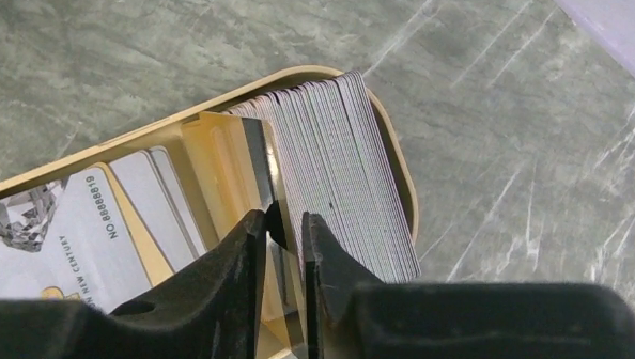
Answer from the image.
1. Estimate depth: point column 25, row 224. Give it in cm. Answer in JSON.
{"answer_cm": 16.0}
2. How far apart are point column 368, row 187 and point column 269, row 67 in real space, point to point (cm)? Answer in JSON.
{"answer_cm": 8.2}
3. Hey, which is nearer the camera, point column 269, row 67 or point column 158, row 227? Answer in JSON.
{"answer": "point column 158, row 227"}
4. I'm wondering how far point column 319, row 154 is from point column 447, row 15. Give it in cm. Answer in JSON.
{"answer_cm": 14.2}
